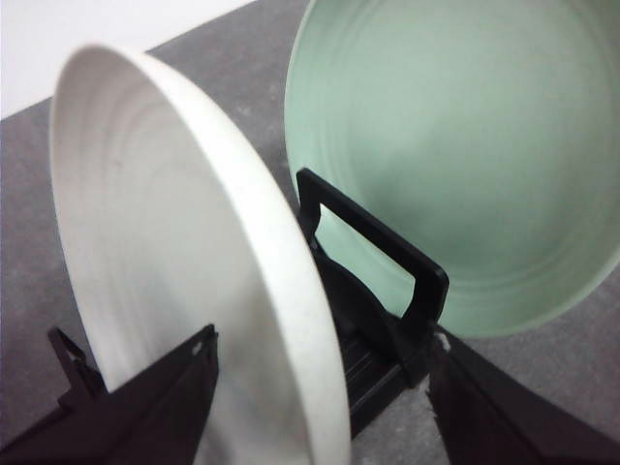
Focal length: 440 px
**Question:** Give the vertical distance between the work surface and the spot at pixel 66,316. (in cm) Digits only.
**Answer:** 0.0

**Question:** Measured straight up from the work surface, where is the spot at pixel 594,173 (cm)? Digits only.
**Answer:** 11.7

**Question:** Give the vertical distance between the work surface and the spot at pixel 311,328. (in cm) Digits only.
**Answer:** 16.4

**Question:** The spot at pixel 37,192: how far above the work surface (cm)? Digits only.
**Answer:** 0.0

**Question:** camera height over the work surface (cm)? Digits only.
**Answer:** 25.1

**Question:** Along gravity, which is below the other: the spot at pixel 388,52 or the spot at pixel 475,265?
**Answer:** spot at pixel 475,265

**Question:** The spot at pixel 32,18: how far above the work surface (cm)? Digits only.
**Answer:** 7.7

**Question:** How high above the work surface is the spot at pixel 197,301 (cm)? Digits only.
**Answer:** 9.1

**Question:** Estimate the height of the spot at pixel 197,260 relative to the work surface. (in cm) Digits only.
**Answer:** 10.8

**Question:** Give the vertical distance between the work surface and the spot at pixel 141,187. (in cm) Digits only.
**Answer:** 11.6

